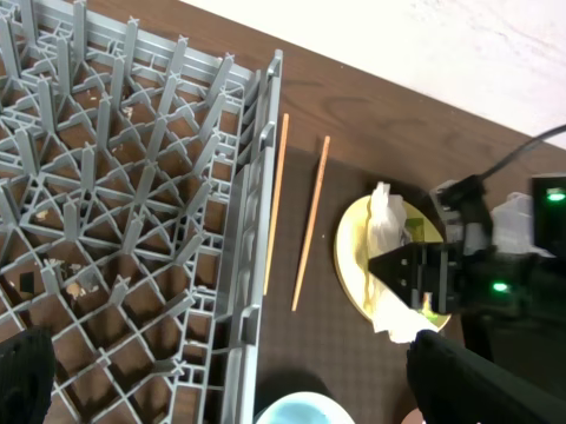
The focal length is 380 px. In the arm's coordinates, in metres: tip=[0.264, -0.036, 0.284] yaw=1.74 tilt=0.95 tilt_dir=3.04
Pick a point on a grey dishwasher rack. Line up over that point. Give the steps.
Grey dishwasher rack: at (89, 177)
Spot straight below the gripper: (114, 378)
Error right in the image ≈ -0.050 m
Error up in the image ≈ 0.174 m
Image right, in the arm's axes = (cos(yaw), sin(yaw)) = (cos(1.74), sin(1.74)) = (-0.168, 0.986)
Image up, in the arm's axes = (-sin(yaw), cos(yaw)) = (-0.986, -0.168)
Move = error right × image right + error up × image up = -0.050 × (-0.168, 0.986) + 0.174 × (-0.986, -0.168) = (-0.163, -0.079) m
New position = tip + move = (0.264, -0.036) + (-0.163, -0.079) = (0.101, -0.115) m
Length of the move = √((-0.163)² + (-0.079)²) = 0.181 m
Lined up to begin with (within 0.02 m)? 0.181 ≥ 0.02, so no
